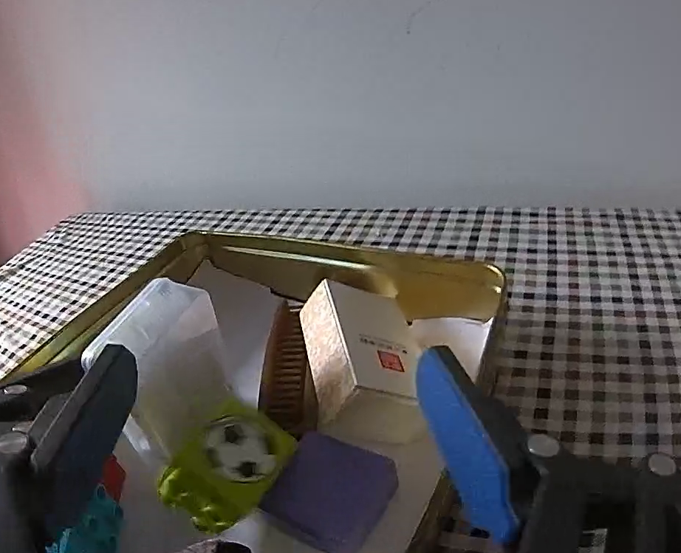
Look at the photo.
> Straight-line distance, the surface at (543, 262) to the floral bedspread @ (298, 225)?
No floral bedspread in view
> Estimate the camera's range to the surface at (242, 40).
40.2 cm
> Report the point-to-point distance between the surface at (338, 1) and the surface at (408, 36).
7.2 cm
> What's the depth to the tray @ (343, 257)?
26.8 cm
